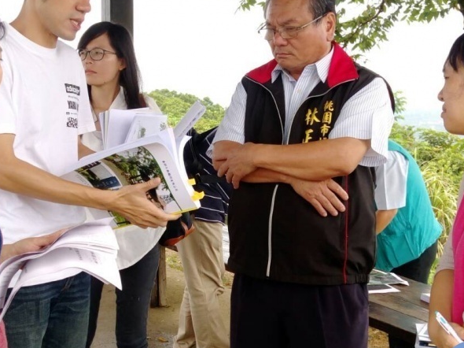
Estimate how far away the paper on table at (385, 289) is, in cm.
268.0
